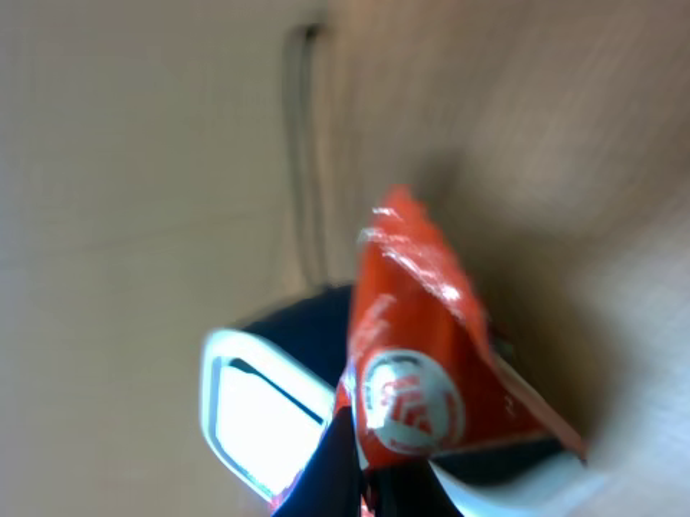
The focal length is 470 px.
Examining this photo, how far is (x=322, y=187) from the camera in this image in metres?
0.27

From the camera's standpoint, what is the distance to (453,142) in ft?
0.60

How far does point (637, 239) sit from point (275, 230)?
0.632 ft

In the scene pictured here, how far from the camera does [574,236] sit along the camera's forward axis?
150 mm

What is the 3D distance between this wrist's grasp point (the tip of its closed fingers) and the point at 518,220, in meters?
0.10

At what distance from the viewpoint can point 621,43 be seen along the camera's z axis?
12.5 centimetres

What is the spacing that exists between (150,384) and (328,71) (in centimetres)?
22.1

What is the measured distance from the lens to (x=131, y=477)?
14.32 inches

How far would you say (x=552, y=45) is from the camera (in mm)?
141

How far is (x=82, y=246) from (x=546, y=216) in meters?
0.20

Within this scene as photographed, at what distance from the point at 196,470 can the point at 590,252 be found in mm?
385

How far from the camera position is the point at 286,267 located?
306mm

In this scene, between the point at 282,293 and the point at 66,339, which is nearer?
the point at 66,339

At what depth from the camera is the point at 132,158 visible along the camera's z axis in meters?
0.21

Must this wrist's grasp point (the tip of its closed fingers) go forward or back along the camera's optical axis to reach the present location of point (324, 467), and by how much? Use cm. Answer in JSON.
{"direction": "back", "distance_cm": 2.8}

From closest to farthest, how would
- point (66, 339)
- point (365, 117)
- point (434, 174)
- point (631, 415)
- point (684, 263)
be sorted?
point (684, 263) < point (631, 415) < point (434, 174) < point (365, 117) < point (66, 339)

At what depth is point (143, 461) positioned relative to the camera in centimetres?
35.8

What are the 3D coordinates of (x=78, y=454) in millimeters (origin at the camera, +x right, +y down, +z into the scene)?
(-171, 126, 308)

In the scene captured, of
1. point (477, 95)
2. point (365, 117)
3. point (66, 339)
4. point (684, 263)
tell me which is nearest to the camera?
point (684, 263)

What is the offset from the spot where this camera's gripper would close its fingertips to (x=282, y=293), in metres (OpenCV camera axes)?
(-0.047, -0.011, 0.225)

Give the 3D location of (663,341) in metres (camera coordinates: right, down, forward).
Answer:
(0.096, 0.025, 0.134)

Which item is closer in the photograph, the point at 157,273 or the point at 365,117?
the point at 365,117

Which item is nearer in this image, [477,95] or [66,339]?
[477,95]

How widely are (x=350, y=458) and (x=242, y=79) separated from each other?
19.1 centimetres

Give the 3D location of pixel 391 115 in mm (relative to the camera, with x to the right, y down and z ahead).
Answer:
(21, -64, 208)

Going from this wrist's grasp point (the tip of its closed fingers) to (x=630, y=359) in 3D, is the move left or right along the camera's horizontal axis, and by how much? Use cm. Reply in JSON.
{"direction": "right", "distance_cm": 8.6}

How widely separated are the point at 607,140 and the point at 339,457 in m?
0.12
